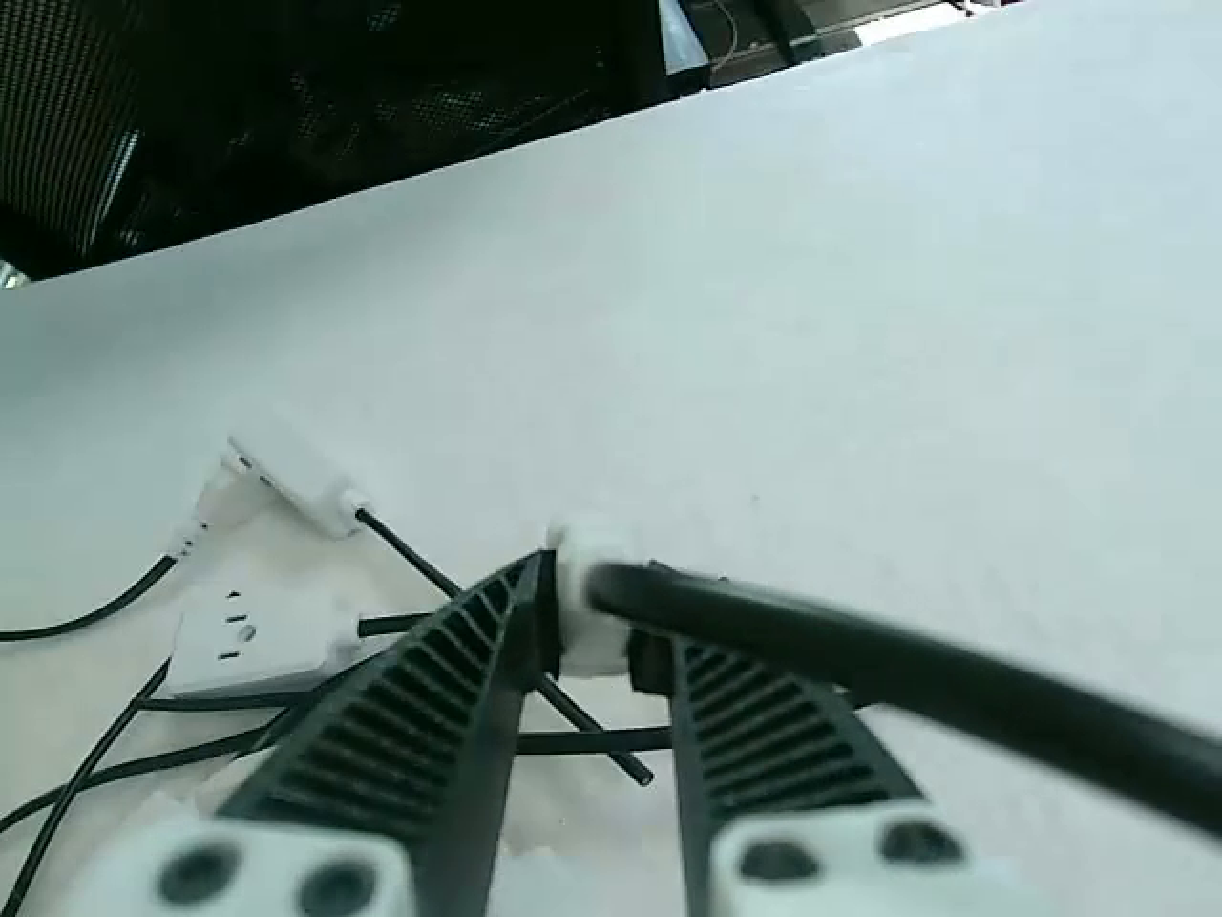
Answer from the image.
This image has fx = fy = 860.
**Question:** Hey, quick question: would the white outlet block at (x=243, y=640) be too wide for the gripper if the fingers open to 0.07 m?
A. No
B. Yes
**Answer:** A. No

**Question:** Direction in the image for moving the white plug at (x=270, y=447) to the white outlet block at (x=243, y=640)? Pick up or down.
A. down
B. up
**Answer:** A. down

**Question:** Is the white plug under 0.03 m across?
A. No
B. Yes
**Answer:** B. Yes

